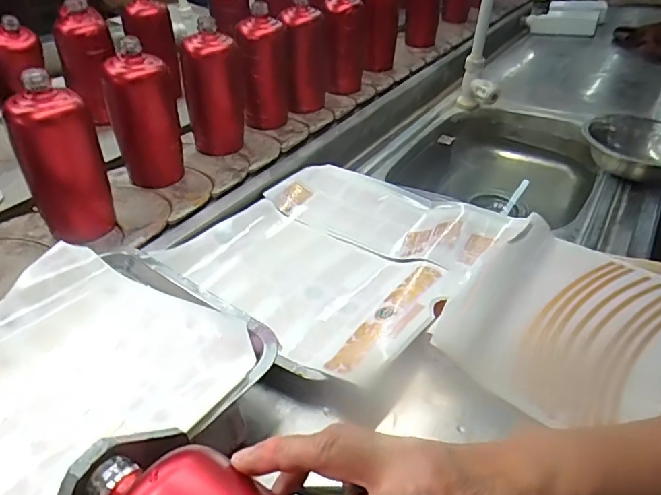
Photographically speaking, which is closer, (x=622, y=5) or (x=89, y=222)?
(x=89, y=222)

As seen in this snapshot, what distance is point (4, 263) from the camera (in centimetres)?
56.7

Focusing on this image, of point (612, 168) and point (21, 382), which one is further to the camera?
point (612, 168)

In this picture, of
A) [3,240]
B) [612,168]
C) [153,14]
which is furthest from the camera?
[153,14]

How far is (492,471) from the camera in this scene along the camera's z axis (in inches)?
9.62

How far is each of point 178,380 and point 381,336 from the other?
0.180 meters

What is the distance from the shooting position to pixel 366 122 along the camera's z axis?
2.883ft

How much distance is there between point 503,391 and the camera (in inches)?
16.68

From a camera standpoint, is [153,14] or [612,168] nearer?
[612,168]

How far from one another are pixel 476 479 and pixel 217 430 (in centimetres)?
21.7

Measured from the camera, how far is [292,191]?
0.697m

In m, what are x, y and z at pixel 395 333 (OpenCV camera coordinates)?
(0.061, 0.080, 0.457)

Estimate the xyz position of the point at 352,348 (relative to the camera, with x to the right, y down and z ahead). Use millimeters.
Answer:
(20, 92, 446)

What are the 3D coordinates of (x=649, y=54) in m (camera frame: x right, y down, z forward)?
(0.756, -0.458, 1.157)

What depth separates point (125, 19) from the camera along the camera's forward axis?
3.023 ft

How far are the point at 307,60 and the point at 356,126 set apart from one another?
0.200 metres

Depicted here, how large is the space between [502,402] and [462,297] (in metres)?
0.111

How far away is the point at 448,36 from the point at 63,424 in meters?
1.307

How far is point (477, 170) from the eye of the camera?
91.6 centimetres

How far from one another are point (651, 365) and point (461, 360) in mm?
173

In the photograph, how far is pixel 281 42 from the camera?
0.831 metres

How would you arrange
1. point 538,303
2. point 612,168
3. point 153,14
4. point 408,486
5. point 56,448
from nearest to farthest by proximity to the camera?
point 408,486 → point 56,448 → point 538,303 → point 612,168 → point 153,14

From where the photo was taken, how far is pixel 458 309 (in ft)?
1.561
